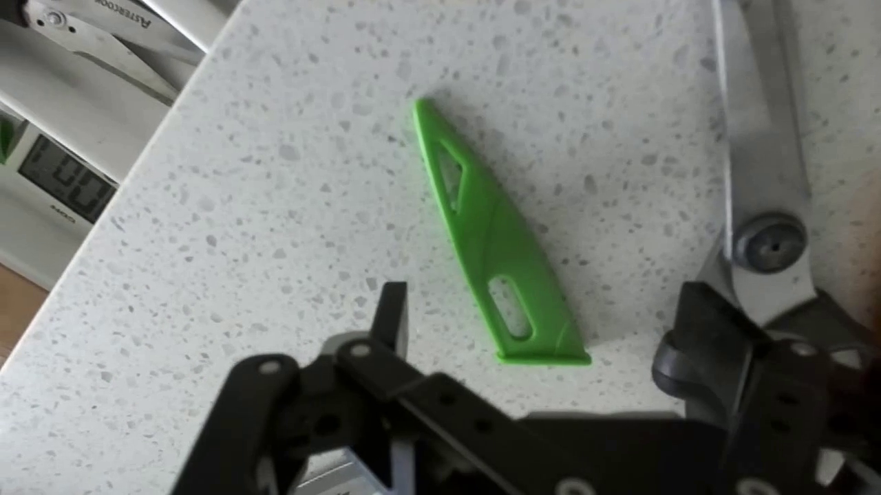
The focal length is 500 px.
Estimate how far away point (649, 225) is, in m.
0.156
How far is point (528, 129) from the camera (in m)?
0.142
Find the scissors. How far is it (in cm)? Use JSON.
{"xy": [768, 165], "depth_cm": 13.7}
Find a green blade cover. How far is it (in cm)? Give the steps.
Position in the image: (499, 238)
Edge pixels: (455, 252), (526, 221)
Size in pixels = √((526 − 455)² + (252 − 221)²) = 77 px
True size ≈ 2.4 cm
Distance from the camera = focal length × true size ÷ size in pixels = 500 × 2.4 ÷ 77 = 15.6 cm
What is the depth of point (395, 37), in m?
0.131
